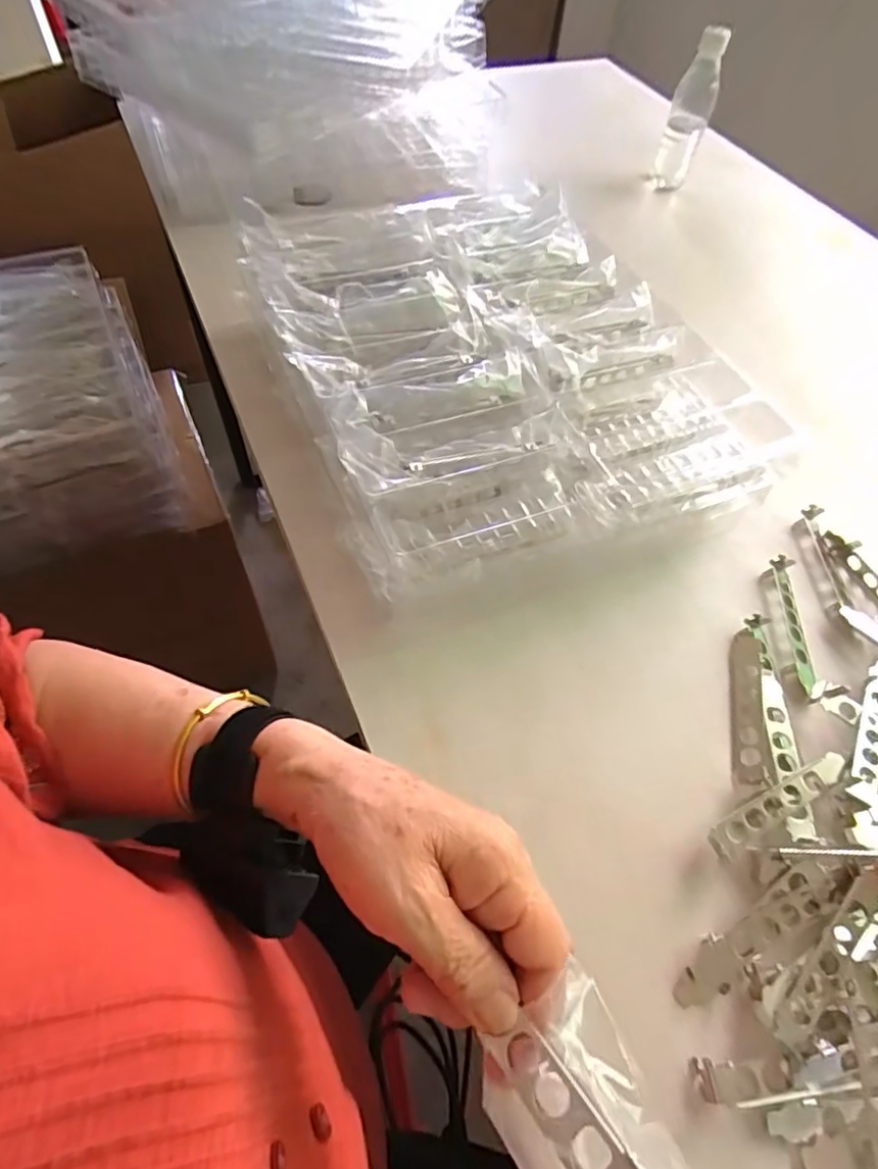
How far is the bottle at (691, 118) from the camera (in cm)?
83.2
